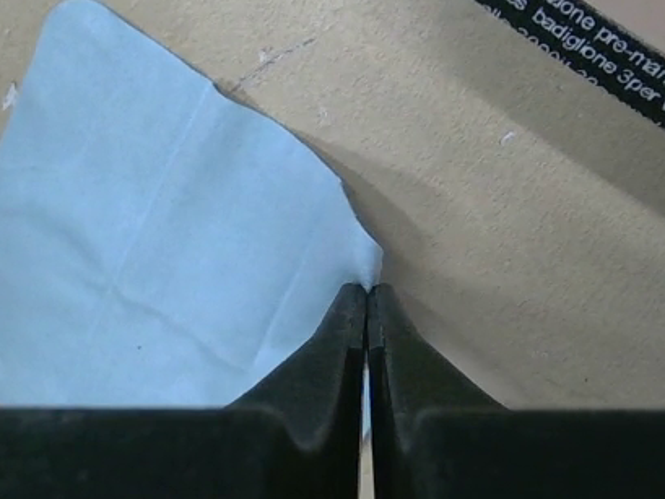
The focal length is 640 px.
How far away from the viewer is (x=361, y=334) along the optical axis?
0.11m

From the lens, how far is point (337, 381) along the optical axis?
90mm

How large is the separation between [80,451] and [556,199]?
5.29 inches

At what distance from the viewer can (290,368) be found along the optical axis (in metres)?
0.10

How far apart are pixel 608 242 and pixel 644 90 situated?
0.06m

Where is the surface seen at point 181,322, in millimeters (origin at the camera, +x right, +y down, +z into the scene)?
(-44, 21, 190)

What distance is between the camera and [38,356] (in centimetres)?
20.9

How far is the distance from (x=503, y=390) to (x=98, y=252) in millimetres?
122

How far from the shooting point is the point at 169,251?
0.606 feet

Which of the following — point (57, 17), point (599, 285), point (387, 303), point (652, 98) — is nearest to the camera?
point (652, 98)

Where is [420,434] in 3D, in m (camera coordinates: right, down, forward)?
(0.005, 0.010, 0.035)

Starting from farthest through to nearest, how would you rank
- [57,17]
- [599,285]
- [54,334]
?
1. [54,334]
2. [57,17]
3. [599,285]

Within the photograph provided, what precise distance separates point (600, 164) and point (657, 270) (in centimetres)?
2.9

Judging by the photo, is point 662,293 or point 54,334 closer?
point 662,293

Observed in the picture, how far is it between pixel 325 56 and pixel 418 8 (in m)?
0.03

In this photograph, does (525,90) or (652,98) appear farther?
(525,90)

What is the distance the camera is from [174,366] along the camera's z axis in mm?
195

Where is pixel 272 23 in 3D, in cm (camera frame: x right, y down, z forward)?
(-1.5, -5.6, 15.8)

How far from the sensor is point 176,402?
0.649 ft

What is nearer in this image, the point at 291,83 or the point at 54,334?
the point at 291,83

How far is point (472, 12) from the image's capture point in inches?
5.64

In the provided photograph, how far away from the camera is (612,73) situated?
94 mm

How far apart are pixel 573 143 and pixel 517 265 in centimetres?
3.2
